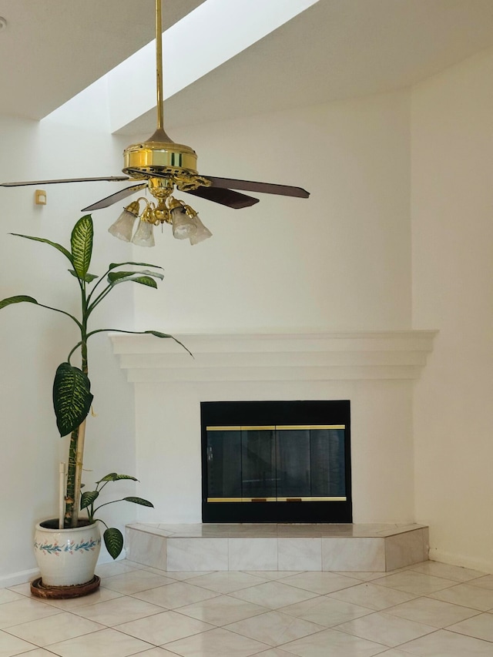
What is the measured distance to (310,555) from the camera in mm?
4258

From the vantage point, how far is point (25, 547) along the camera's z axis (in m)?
4.16

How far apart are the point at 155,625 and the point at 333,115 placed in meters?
3.03

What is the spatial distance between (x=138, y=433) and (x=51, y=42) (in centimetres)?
237

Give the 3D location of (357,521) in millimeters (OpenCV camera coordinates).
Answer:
(673, 1169, 4586)

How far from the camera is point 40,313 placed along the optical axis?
13.9ft

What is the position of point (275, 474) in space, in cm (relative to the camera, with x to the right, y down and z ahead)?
(18, 90, 468)

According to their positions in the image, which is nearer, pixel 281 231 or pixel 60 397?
pixel 60 397

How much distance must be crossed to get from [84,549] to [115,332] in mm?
1299

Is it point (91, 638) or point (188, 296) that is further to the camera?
point (188, 296)

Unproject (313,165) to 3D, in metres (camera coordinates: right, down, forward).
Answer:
(0.41, -0.99, 4.61)

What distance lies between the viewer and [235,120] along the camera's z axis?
4.63 m

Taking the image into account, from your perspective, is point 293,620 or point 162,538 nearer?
point 293,620

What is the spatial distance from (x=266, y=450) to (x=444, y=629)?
1643 mm

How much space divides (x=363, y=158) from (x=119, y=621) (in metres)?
2.93

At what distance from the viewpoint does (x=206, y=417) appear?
4.66 metres

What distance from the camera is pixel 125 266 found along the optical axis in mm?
4570

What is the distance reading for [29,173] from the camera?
421 cm

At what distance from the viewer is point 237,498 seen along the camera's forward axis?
465cm

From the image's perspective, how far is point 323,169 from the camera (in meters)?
4.61

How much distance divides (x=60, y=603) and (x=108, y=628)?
0.49 m
